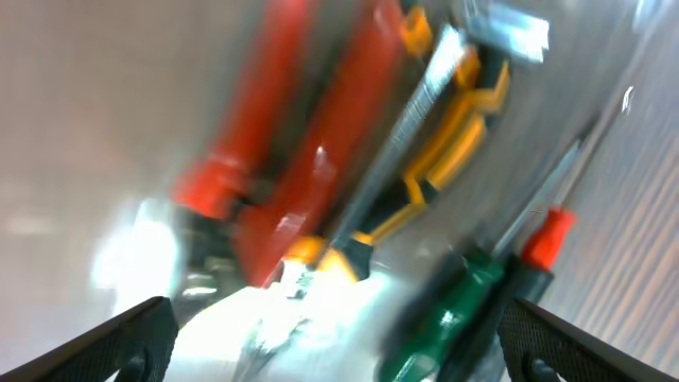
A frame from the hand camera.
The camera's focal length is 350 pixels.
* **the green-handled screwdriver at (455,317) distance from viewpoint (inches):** 5.5
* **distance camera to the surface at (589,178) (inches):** 5.6
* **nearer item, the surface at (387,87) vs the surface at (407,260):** surface at (387,87)
